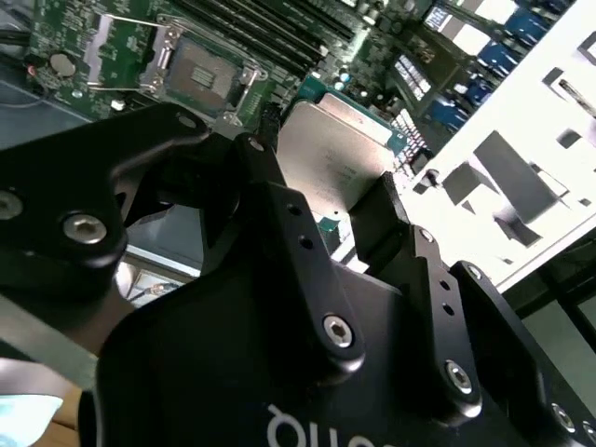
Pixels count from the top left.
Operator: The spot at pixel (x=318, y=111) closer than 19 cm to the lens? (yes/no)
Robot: Yes.
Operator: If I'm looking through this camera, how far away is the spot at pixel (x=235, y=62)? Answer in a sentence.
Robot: The spot at pixel (x=235, y=62) lies at roughly 33.0 cm from the camera.
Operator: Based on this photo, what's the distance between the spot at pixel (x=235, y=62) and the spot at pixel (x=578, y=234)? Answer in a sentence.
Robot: In the real scene, the spot at pixel (x=235, y=62) and the spot at pixel (x=578, y=234) are separated by 48.6 cm, point to point.
